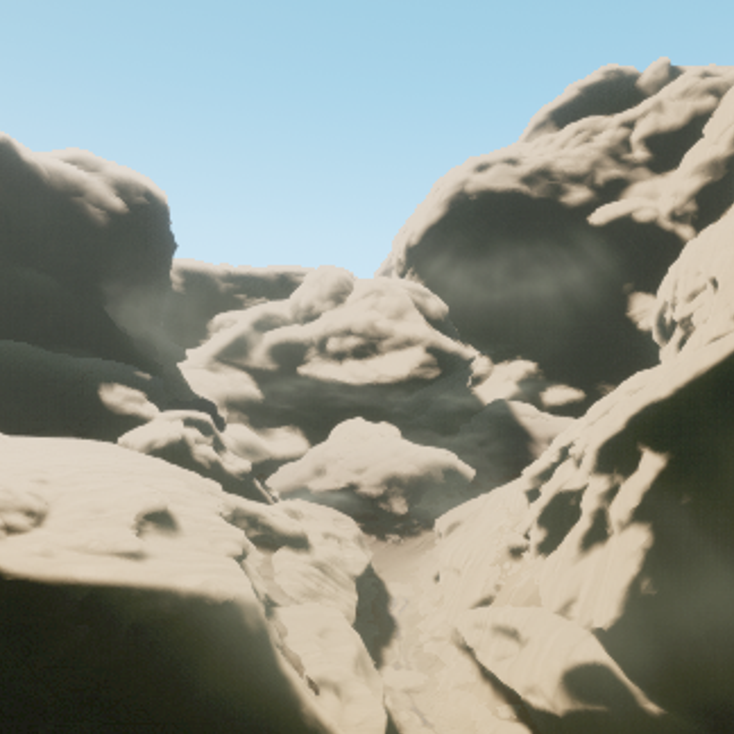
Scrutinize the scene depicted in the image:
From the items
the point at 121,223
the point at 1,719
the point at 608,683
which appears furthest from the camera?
the point at 121,223

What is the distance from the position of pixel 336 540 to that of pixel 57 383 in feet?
84.0

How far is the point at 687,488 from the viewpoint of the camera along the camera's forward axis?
3001 centimetres

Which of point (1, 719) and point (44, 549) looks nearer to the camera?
point (1, 719)

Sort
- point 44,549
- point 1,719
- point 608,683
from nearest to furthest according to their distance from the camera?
point 1,719 → point 44,549 → point 608,683

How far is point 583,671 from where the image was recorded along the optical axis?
99.6ft

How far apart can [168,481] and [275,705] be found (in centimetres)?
1436

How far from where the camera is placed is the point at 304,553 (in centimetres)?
4417

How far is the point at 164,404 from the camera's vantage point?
6246 centimetres

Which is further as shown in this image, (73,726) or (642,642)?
(642,642)

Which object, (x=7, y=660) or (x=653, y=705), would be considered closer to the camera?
(x=7, y=660)

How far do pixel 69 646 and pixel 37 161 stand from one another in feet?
203

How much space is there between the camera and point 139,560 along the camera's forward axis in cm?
2869

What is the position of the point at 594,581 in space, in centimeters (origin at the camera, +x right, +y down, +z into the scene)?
(1134, 1067, 3355)

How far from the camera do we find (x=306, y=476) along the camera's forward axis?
6945cm

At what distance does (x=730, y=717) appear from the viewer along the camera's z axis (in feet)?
92.2

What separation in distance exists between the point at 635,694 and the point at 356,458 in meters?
42.0

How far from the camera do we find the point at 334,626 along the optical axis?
115 feet

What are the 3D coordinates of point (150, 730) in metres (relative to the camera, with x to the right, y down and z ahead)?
(-7.33, 12.55, 24.24)

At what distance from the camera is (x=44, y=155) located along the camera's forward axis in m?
84.8

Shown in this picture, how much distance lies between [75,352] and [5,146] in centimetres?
2204

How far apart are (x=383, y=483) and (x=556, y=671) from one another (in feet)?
116

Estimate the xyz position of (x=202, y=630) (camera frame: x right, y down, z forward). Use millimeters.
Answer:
(-6061, 10070, 26995)
